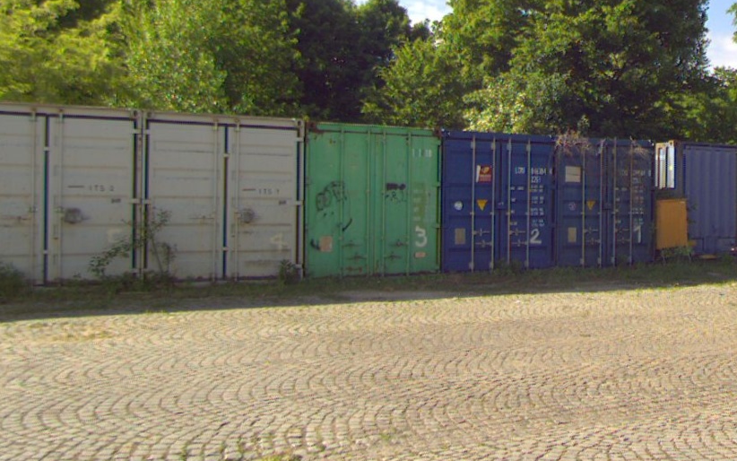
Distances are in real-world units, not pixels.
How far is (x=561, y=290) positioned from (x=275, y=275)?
4.41 m

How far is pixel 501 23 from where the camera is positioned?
36560mm

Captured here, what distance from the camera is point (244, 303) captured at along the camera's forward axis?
11.3 meters

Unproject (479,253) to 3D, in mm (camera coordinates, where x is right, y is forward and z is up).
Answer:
(2033, 16007, -404)

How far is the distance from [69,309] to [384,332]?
12.5 ft

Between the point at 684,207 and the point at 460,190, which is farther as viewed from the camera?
the point at 684,207

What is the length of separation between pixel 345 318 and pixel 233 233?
464cm

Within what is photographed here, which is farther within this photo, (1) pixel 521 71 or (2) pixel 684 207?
(1) pixel 521 71

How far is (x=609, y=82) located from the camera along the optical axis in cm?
3820

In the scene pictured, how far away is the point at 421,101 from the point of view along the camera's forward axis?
130ft

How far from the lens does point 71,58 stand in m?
18.4

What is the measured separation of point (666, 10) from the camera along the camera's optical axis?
35.0 metres

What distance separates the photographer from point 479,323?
32.4 feet

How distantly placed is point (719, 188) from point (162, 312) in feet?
43.3

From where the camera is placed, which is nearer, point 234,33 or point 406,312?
point 406,312

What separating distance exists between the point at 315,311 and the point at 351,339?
1.87 metres

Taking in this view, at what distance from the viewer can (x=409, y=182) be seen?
15338 millimetres

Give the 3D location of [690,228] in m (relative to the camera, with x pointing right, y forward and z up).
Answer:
(7.07, 18.59, 0.03)

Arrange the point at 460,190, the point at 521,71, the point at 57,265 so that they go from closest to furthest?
the point at 57,265, the point at 460,190, the point at 521,71

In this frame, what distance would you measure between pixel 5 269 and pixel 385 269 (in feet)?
18.3

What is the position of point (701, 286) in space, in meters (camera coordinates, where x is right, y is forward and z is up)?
(5.16, 13.13, -0.86)

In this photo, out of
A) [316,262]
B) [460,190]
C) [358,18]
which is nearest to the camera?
[316,262]

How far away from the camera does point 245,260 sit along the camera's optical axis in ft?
47.2
